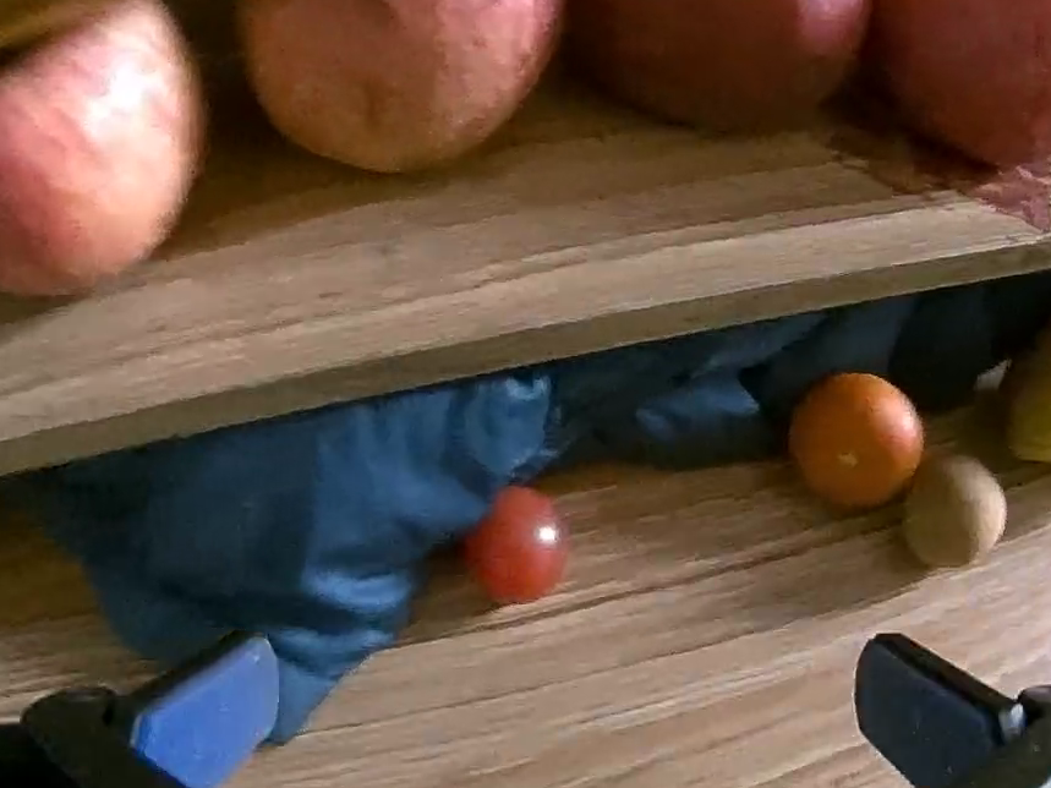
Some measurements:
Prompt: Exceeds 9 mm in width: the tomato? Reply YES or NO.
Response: YES.

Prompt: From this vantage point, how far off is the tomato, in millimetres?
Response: 195 mm.

